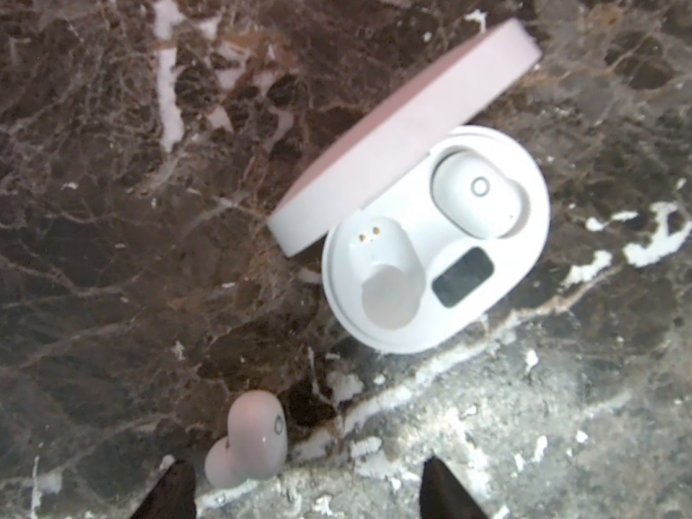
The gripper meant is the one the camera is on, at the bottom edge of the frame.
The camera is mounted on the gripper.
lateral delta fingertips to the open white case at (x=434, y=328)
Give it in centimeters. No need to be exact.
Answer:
Roughly 3 cm to the right.
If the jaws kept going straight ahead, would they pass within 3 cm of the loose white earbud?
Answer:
Yep.
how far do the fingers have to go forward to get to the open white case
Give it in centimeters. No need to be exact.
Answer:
Estimated 2 cm.
